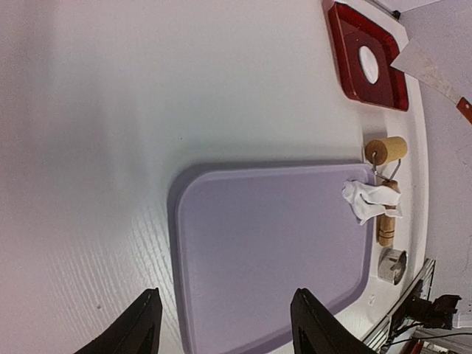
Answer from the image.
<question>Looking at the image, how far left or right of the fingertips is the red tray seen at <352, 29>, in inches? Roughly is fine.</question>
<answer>That's 8 in to the right.</answer>
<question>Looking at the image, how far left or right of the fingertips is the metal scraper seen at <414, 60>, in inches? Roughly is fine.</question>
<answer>That's 11 in to the right.</answer>
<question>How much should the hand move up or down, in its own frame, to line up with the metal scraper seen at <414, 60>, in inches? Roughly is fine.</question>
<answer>It's 5 in up.</answer>
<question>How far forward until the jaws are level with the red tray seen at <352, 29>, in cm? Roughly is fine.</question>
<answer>35 cm more.</answer>
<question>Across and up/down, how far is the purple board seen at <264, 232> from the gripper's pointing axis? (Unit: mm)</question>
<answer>It's 34 mm to the right and 76 mm down in the gripper's frame.</answer>
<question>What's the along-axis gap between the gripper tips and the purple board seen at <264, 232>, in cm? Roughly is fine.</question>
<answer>Around 14 cm to go.</answer>
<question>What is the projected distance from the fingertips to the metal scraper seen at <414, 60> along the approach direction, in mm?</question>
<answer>Estimated 277 mm.</answer>
